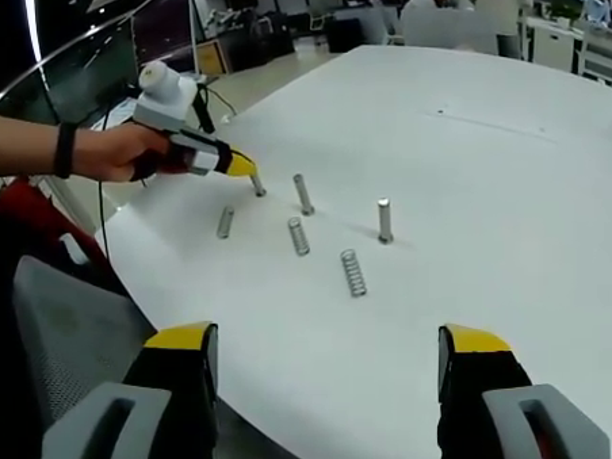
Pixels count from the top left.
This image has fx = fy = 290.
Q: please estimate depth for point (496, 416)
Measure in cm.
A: 4.6 cm
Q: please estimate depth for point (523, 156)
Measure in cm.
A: 35.2 cm
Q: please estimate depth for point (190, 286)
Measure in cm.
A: 33.6 cm
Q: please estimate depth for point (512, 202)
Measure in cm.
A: 30.0 cm
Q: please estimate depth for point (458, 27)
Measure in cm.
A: 91.5 cm
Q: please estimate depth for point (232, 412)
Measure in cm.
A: 22.8 cm
